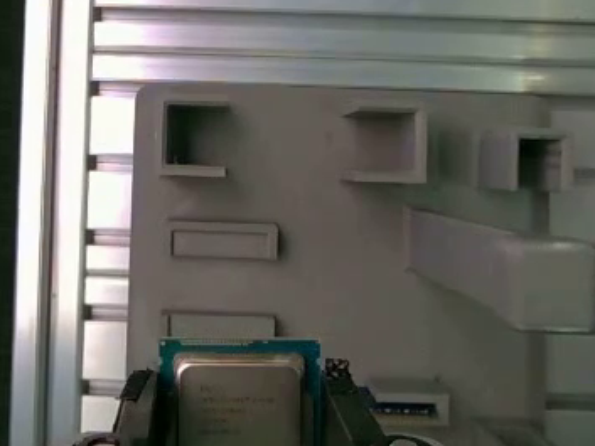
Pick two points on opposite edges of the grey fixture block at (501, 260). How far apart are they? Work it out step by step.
Physical size ≈ 2.7 cm
Edges: (492, 310), (507, 232)
Size in pixels = √((507 - 492)² + (310 - 232)²) = 79 px
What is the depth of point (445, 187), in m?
0.348
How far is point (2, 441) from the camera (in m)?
1.185
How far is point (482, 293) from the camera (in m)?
0.236
